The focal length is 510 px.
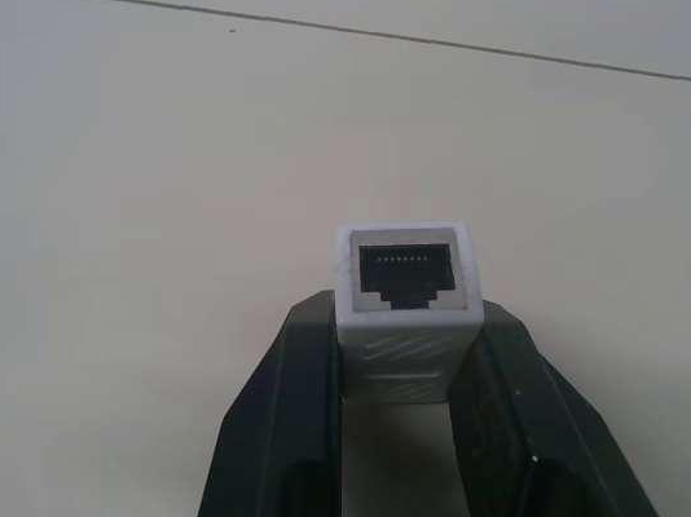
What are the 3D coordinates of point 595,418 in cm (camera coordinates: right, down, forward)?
(3.1, 2.0, 6.2)

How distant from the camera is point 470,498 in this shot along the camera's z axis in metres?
0.076

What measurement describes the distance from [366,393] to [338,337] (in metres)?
0.019

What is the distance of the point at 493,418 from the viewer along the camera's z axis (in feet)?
0.215

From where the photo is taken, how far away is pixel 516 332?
0.244 feet

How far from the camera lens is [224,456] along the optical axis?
60 millimetres

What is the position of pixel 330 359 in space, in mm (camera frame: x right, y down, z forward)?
(-2, 14, 70)

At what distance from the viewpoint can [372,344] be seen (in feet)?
0.250

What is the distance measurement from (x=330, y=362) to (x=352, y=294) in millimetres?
11

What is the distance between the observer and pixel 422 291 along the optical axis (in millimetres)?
73

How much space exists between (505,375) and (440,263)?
0.061 ft

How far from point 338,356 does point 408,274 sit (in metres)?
0.016

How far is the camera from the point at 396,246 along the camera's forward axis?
3.02 inches

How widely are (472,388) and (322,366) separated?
2.3 centimetres

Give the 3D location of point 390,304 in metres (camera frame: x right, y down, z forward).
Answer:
(0.006, 0.007, 0.072)

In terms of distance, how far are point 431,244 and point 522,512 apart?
3.7 centimetres

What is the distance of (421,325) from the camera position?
0.072m

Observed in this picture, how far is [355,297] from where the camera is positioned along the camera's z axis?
0.073m
